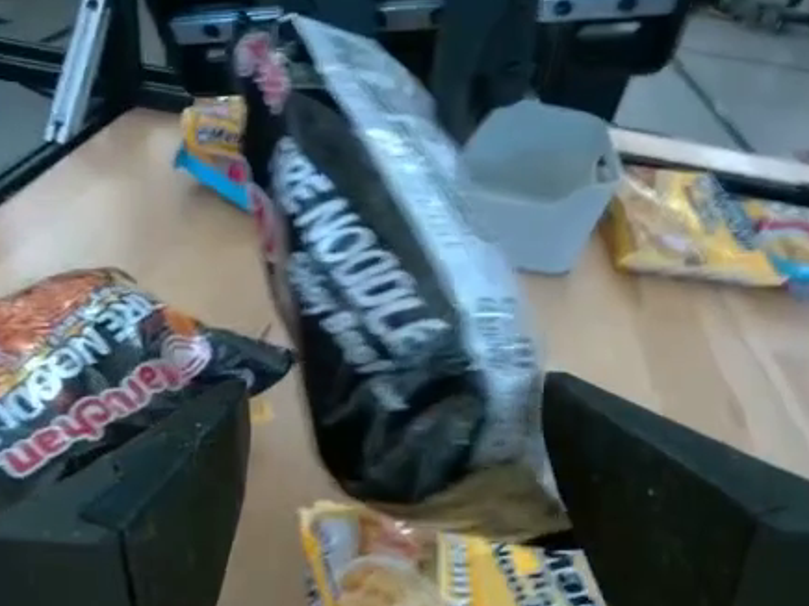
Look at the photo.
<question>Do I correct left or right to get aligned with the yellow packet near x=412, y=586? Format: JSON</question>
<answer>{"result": "right"}</answer>
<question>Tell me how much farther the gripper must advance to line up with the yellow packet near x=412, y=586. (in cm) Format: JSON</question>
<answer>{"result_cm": 7.0}</answer>
